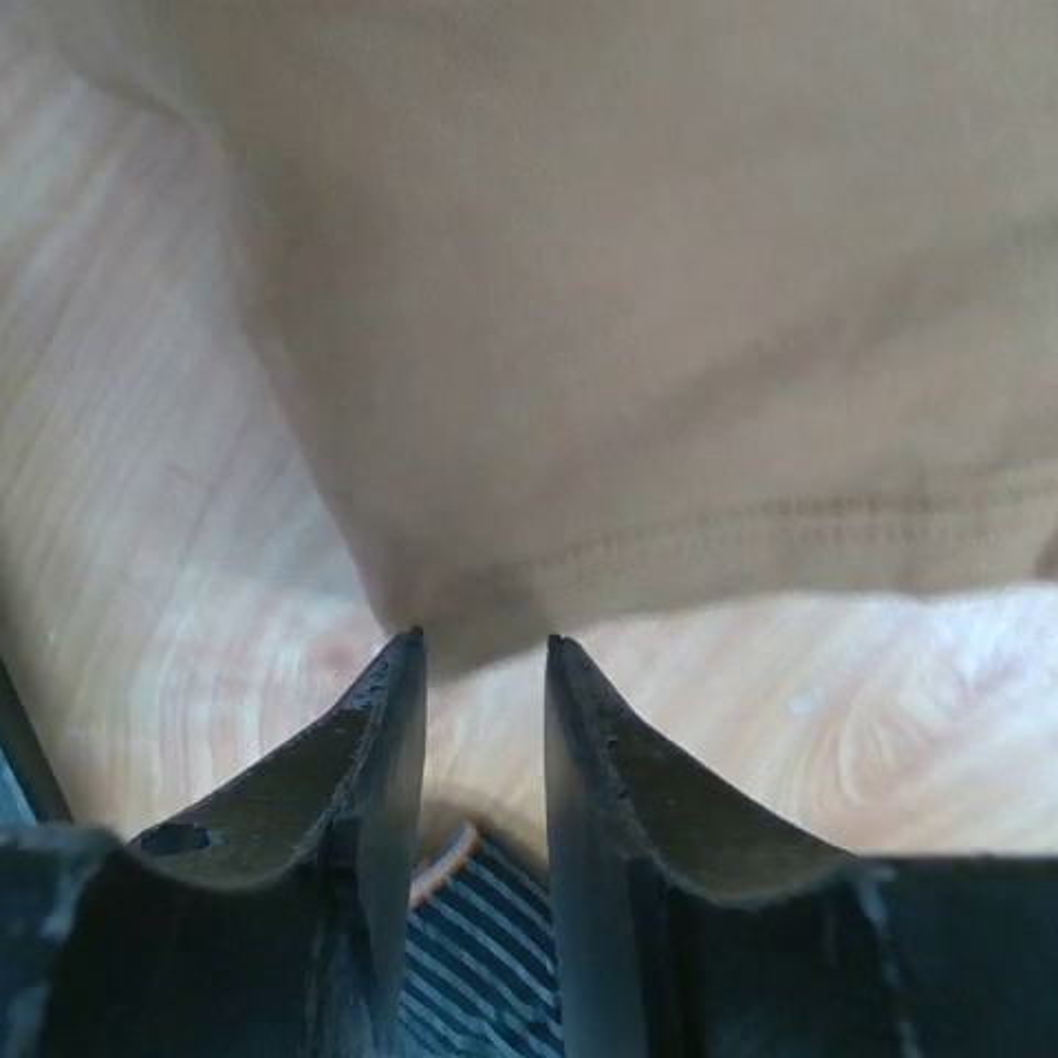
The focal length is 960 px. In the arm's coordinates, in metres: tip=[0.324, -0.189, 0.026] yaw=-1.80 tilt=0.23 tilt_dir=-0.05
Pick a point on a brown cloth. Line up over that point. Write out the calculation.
Brown cloth: pixel (776, 292)
Where the gripper would land: (486, 616)
Gap right in the picture ≈ 0.036 m
Gap up in the picture ≈ 0.056 m
Picture right, in the arm's axes = (cos(yaw), sin(yaw)) = (cos(-1.80), sin(-1.80)) = (-0.227, -0.974)
Picture up, in the arm's axes = (-sin(yaw), cos(yaw)) = (0.974, -0.227)
Move = gap right · picture right + gap up · picture up = 0.036 · (-0.227, -0.974) + 0.056 · (0.974, -0.227) = (0.046, -0.048) m
Target = tip + move = (0.324, -0.189) + (0.046, -0.048) = (0.370, -0.237) m
Distance to move = √(0.046² + (-0.048)²) = 0.066 m
Lined up before the move (within 0.02 m)? 0.066 ≥ 0.02, so no
